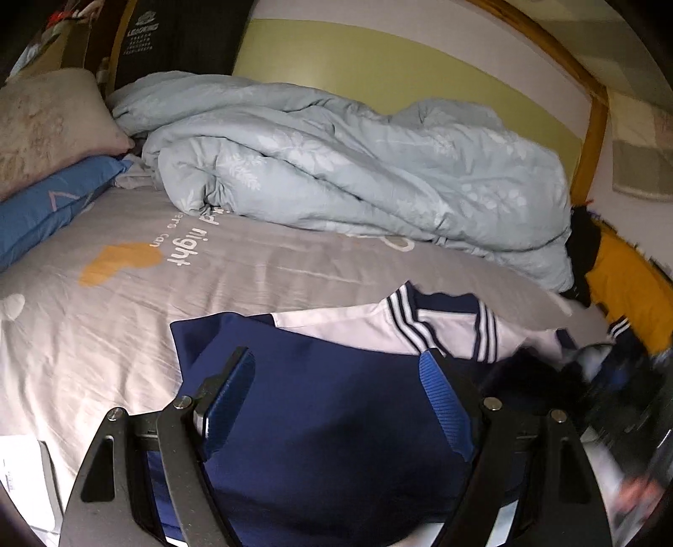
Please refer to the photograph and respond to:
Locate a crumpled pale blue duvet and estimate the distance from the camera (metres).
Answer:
(357,168), 0.407 metres

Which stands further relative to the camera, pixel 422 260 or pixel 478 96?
pixel 478 96

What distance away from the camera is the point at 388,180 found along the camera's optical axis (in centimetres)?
42.4

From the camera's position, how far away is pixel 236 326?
23.6cm

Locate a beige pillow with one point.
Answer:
(42, 118)

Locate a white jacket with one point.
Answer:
[370, 324]

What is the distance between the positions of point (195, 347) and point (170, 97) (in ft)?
1.849

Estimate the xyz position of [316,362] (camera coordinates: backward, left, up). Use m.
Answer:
(-0.227, 0.017, -0.074)

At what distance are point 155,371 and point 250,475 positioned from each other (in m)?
0.122

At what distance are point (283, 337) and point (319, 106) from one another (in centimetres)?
51.9

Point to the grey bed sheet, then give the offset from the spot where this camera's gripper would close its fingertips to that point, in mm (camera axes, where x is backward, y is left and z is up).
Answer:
(126, 303), offset (-91, 236, 9)

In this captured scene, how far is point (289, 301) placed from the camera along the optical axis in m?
0.304

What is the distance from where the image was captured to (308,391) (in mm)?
202

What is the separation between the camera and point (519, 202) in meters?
0.429

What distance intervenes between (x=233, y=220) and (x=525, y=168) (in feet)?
2.037

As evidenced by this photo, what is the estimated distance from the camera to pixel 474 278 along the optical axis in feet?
1.428

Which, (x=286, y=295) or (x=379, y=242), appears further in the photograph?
(x=379, y=242)

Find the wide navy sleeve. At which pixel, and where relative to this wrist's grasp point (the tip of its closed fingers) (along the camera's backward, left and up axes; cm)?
(336, 442), offset (-4.1, -0.2, -8.9)

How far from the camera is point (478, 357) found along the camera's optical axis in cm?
27.4

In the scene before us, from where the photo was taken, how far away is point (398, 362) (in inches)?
9.68

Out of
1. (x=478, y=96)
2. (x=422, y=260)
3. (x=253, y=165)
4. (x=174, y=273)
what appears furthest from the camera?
(x=478, y=96)

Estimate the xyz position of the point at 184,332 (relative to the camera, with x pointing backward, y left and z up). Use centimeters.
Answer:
(-21.6, 14.5, -5.0)

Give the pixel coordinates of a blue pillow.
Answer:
(42,206)
